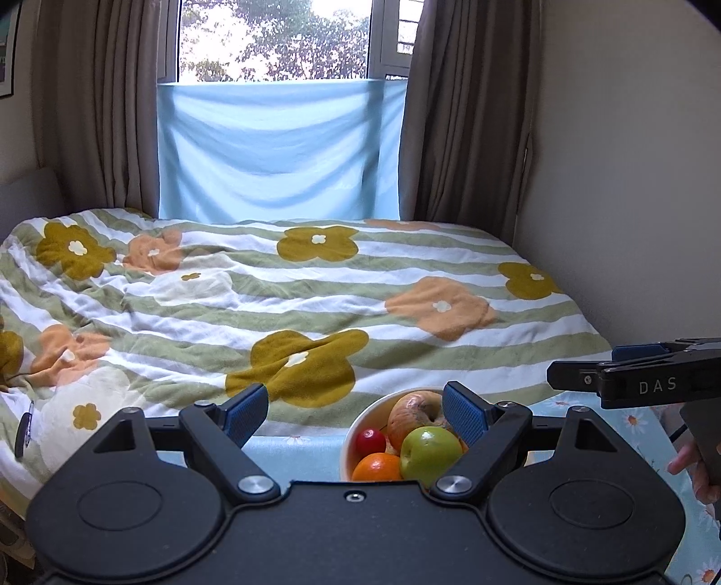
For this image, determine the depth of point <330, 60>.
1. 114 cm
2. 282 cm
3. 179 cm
1

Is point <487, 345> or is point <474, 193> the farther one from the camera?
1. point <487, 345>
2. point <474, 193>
2

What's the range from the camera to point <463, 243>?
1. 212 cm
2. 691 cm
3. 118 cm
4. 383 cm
3

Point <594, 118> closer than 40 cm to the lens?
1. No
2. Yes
1

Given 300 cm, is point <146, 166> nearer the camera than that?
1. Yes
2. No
1

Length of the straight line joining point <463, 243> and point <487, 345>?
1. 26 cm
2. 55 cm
2

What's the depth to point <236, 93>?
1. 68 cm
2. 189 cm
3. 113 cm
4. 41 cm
3

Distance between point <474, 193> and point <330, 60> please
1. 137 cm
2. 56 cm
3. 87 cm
3

